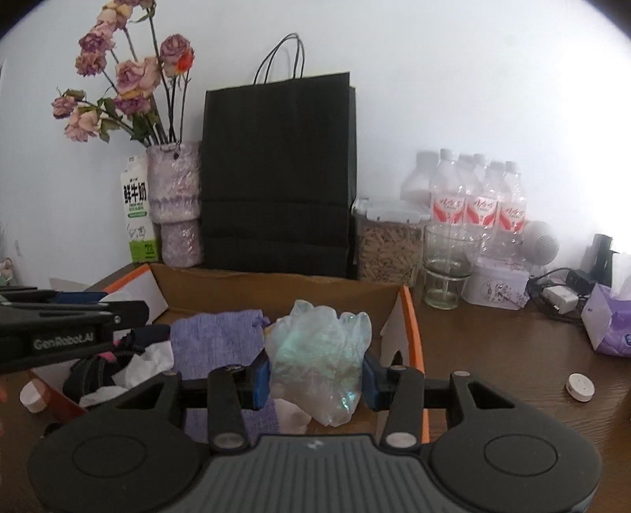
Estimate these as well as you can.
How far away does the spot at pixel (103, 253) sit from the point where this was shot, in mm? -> 726
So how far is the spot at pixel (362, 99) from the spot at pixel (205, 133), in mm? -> 279
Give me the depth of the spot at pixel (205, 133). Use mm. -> 421
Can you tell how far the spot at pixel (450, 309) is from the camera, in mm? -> 395
